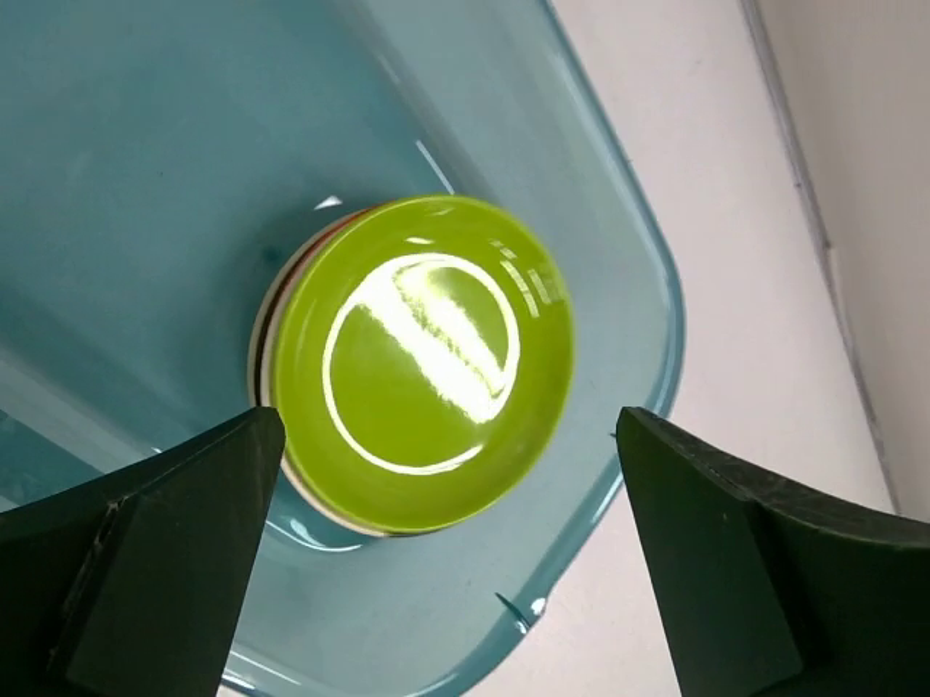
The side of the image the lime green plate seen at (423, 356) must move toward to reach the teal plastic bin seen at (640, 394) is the right.
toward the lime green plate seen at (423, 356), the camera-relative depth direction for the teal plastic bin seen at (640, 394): closer
